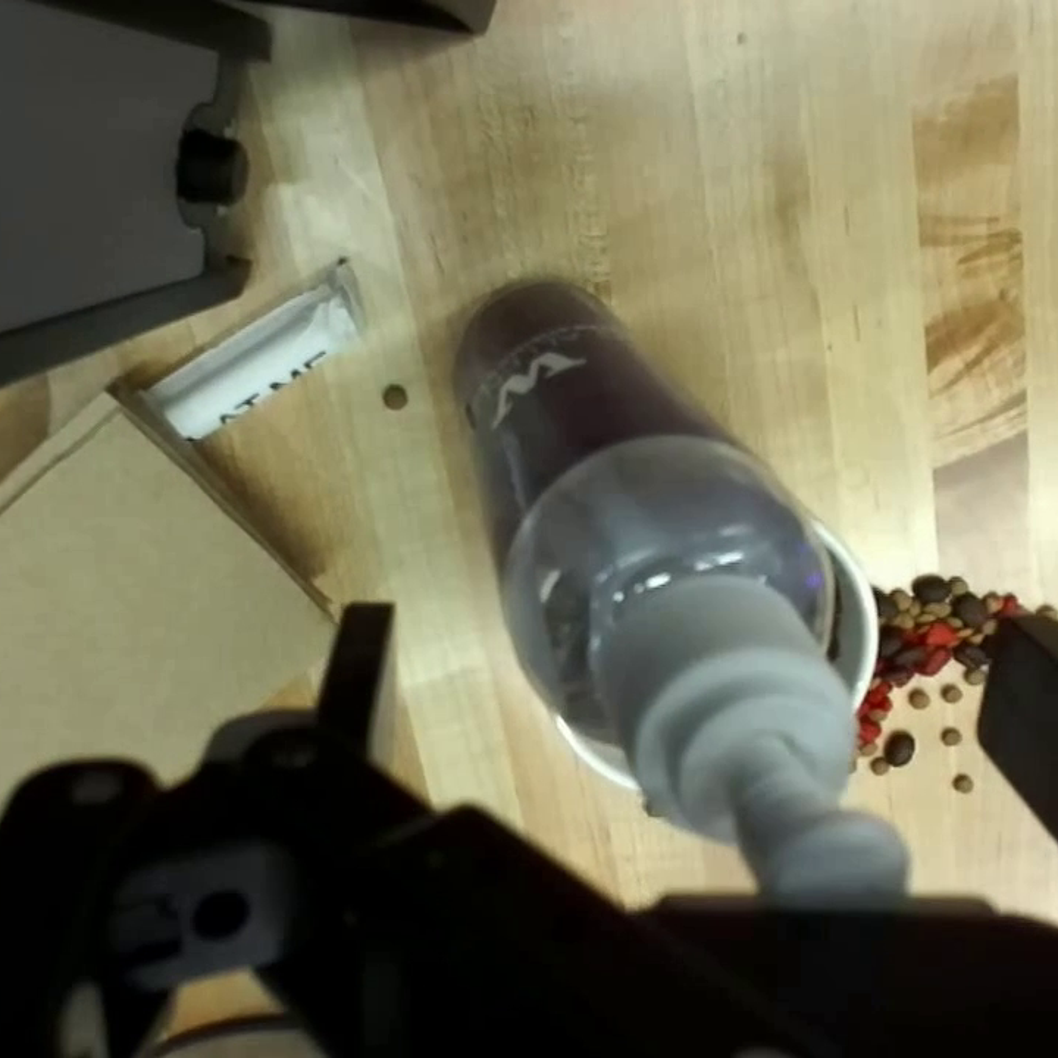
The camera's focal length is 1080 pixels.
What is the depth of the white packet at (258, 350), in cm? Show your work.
Physical size ≈ 2.0 cm
Edge pixels: (242, 326), (283, 387)
Size in pixels = √((283 - 242)² + (387 - 326)²) = 73 px
Depth = focal length · physical size / size in pixels = 1080 · 2.0 / 73 = 29.6 cm
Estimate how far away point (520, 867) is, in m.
0.089
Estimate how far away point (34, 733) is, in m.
0.289
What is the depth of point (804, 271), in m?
0.282
